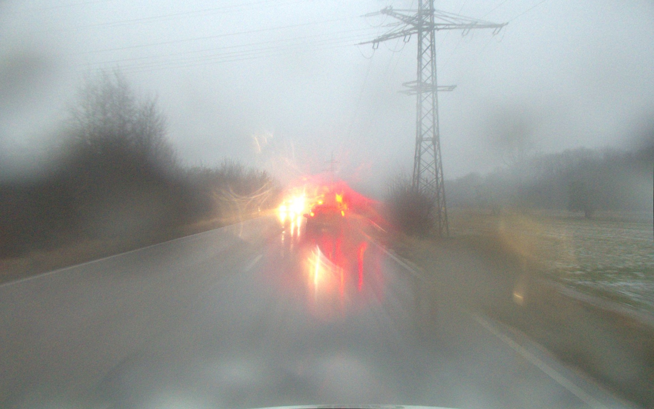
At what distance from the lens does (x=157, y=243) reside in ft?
64.2

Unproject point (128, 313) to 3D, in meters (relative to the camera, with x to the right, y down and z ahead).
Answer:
(-2.79, 1.47, 7.53)

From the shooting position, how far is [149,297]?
29.1 feet

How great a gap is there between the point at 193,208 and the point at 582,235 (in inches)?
1622

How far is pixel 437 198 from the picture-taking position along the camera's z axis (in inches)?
1139

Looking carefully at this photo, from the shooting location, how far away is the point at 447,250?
15.3 m

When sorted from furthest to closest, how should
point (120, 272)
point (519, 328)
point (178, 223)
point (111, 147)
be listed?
1. point (178, 223)
2. point (111, 147)
3. point (120, 272)
4. point (519, 328)

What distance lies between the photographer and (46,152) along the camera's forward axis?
2178 cm

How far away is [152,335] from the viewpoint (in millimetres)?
6356

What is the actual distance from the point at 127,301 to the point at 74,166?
53.5ft

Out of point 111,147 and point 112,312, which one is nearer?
point 112,312

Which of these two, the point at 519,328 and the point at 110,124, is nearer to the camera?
the point at 519,328

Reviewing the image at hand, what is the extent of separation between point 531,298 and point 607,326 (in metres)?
1.08

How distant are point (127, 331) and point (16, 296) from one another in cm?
186

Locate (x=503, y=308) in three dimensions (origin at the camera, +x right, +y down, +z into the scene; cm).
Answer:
(248, 148, 797)

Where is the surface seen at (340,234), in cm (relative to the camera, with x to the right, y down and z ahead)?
(31, 113, 1960)

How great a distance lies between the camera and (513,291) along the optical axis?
27.8 feet

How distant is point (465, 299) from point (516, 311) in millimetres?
1435

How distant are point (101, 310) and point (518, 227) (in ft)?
20.1

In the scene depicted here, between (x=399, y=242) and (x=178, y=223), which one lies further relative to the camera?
(x=178, y=223)

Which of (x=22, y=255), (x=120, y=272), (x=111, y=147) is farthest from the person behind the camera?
(x=111, y=147)

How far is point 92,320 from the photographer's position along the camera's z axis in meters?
6.84

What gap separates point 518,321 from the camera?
720 cm
